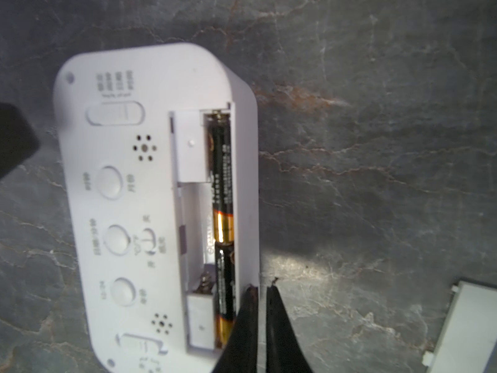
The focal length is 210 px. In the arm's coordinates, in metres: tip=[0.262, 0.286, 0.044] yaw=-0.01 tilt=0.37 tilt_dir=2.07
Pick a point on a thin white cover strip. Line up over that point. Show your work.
Thin white cover strip: pixel (466, 322)
Going straight down, the gripper lands at: (270, 262)
Gap right in the picture ≈ 0.104 m
Gap up in the picture ≈ -0.020 m
Picture right, in the arm's axes = (cos(yaw), sin(yaw)) = (cos(-0.01), sin(-0.01)) = (1.000, -0.010)
Picture up, in the arm's axes = (-sin(yaw), cos(yaw)) = (0.010, 1.000)
Move = gap right · picture right + gap up · picture up = 0.104 · (1.000, -0.010) + (-0.020) · (0.010, 1.000) = (0.104, -0.021) m
Target = tip + move = (0.262, 0.286) + (0.104, -0.021) = (0.366, 0.265) m
Length of the move = √(0.104² + (-0.021)²) = 0.106 m
Lined up before the move (within 0.02 m)? 0.106 ≥ 0.02, so no
